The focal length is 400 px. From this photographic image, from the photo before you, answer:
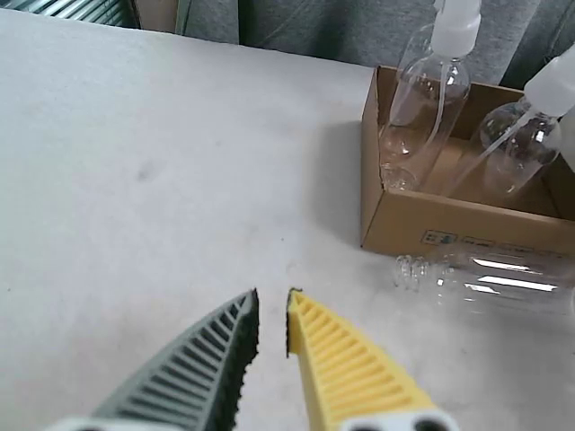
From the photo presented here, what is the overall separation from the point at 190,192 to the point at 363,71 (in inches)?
9.65

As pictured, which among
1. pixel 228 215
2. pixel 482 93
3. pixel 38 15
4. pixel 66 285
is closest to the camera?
pixel 66 285

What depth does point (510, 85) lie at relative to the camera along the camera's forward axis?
466mm

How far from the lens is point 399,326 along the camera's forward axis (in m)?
0.222

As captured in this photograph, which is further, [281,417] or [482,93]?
[482,93]

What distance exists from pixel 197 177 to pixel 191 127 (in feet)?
0.192

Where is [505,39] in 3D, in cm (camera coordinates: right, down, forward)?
(21.1, -17.2, 39.7)

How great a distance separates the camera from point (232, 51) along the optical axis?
16.33 inches

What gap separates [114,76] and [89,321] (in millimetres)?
238

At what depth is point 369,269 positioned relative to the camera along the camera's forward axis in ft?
0.805

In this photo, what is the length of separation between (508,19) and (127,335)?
1.377 feet

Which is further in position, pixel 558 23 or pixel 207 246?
pixel 558 23

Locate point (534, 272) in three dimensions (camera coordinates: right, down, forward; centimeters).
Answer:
(15.3, 3.5, 25.4)

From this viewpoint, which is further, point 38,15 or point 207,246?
point 38,15

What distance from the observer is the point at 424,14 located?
390mm

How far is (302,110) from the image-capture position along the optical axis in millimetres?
358

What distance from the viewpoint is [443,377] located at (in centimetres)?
20.6

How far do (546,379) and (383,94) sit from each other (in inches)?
8.91

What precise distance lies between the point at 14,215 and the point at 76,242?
0.045 meters

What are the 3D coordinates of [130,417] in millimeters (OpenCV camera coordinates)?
(-28, 36, 73)

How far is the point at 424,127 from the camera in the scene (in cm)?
24.9

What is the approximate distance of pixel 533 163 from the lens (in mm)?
210

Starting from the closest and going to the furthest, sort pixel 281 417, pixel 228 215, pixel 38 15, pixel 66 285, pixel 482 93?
pixel 281 417, pixel 66 285, pixel 228 215, pixel 482 93, pixel 38 15
